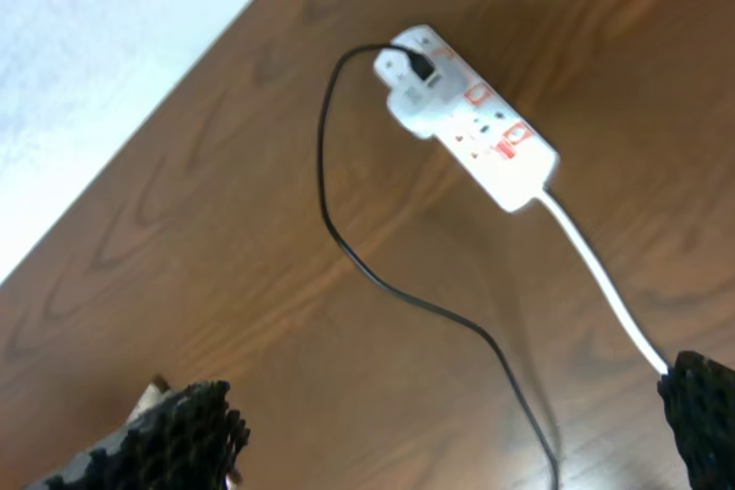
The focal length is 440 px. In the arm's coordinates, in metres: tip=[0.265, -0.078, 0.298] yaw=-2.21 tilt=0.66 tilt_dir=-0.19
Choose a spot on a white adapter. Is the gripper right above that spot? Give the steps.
White adapter: pixel (447, 106)
Spot straight below the gripper: (543, 337)
Error right in the picture ≈ -0.072 m
Error up in the picture ≈ 0.199 m
Picture right, in the arm's axes = (cos(yaw), sin(yaw)) = (cos(-2.21), sin(-2.21)) = (-0.597, -0.803)
Picture up, in the arm's axes = (-sin(yaw), cos(yaw)) = (0.803, -0.597)
Move = error right * picture right + error up * picture up = -0.072 * (-0.597, -0.803) + 0.199 * (0.803, -0.597) = (0.203, -0.061) m
Goal = tip + move = (0.265, -0.078) + (0.203, -0.061) = (0.468, -0.139) m
Length of the move = sqrt(0.203^2 + (-0.061)^2) = 0.212 m
Lined up (within 0.02 m)? 0.212 >= 0.02, so no
